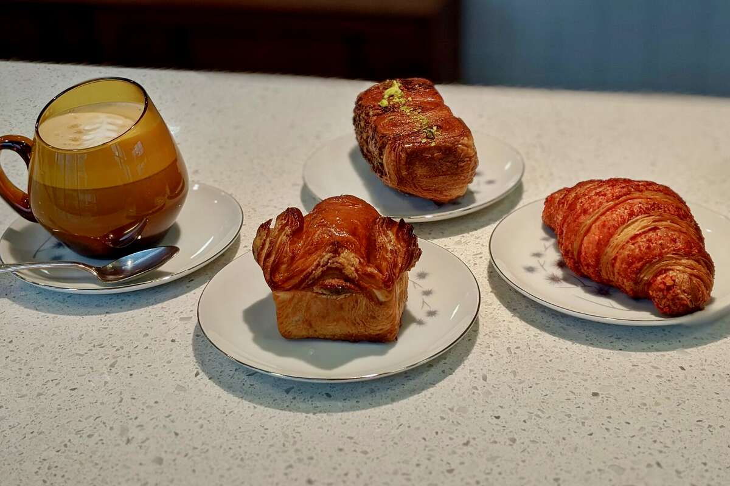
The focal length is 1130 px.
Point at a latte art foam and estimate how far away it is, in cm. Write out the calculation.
Location: (89, 124)
Edges: (41, 137), (141, 112)
Span in the image = √((141 − 41)² + (137 − 112)²) = 103 px
Actual span ≈ 6.3 cm
Distance from the camera = focal length × actual span ÷ span in the image = 1130 × 6.3 ÷ 103 = 69.1 cm
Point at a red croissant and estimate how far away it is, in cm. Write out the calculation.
Location: (632, 241)
Edges: (551, 194), (712, 286)
Span in the image = √((712 − 551)² + (286 − 194)²) = 185 px
Actual span ≈ 10.7 cm
Distance from the camera = focal length × actual span ÷ span in the image = 1130 × 10.7 ÷ 185 = 65.4 cm
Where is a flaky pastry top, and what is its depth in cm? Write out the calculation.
Location: (335, 249)
Edges: (253, 249), (420, 249)
Span in the image = 420 − 253 = 167 px
Actual span ≈ 9.1 cm
Distance from the camera = focal length × actual span ÷ span in the image = 1130 × 9.1 ÷ 167 = 61.6 cm
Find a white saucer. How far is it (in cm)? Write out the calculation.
Location: (340, 360)
Edges: (202, 329), (476, 314)
Span in the image = √((476 − 202)² + (329 − 314)²) = 274 px
Actual span ≈ 15.3 cm
Distance from the camera = focal length × actual span ÷ span in the image = 1130 × 15.3 ÷ 274 = 63.1 cm
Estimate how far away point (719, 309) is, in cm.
62.6
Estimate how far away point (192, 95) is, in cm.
97.4
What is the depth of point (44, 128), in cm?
68.5
